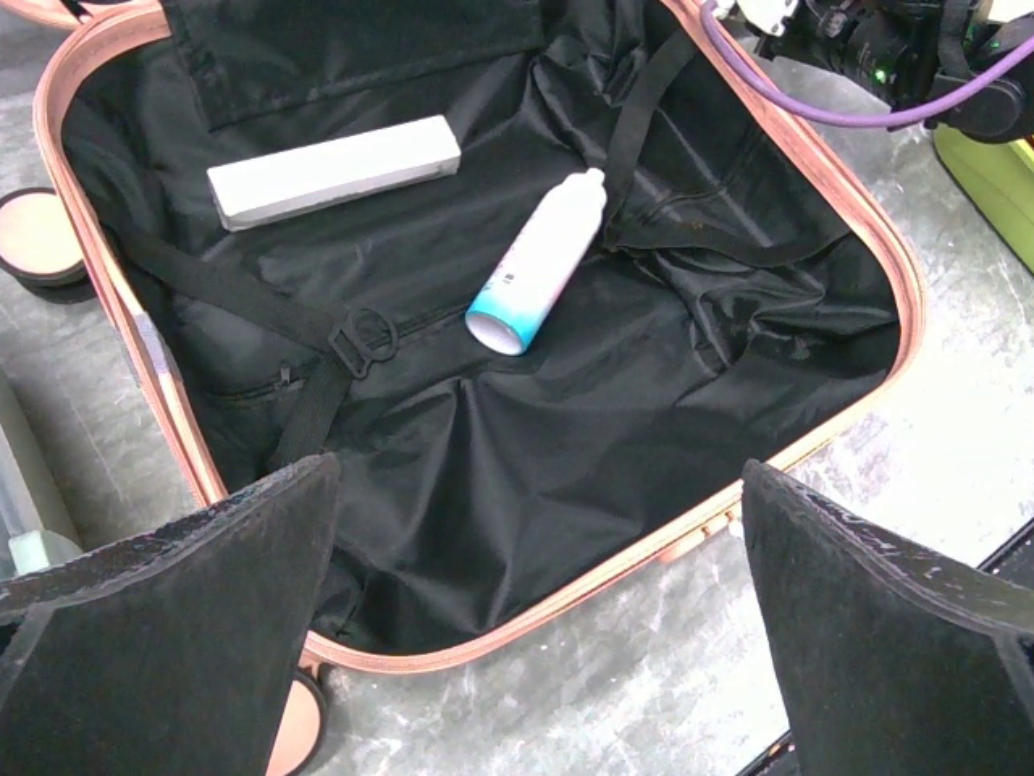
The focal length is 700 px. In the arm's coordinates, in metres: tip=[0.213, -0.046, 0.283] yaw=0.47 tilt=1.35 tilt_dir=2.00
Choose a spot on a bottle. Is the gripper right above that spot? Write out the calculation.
Bottle: pixel (525, 283)
Where the gripper would land: (461, 616)
Offset right in the image ≈ 0.026 m
Offset up in the image ≈ 0.206 m
Image right, in the arm's axes = (cos(yaw), sin(yaw)) = (cos(0.47), sin(0.47)) = (0.892, 0.453)
Image up, in the arm's axes = (-sin(yaw), cos(yaw)) = (-0.453, 0.892)
Move = offset right × image right + offset up × image up = 0.026 × (0.892, 0.453) + 0.206 × (-0.453, 0.892) = (-0.070, 0.196) m
New position = tip + move = (0.213, -0.046) + (-0.070, 0.196) = (0.143, 0.150) m
Distance to move = √((-0.070)² + 0.196²) = 0.208 m
Lined up (within 0.02 m)? 0.208 ≥ 0.02, so no
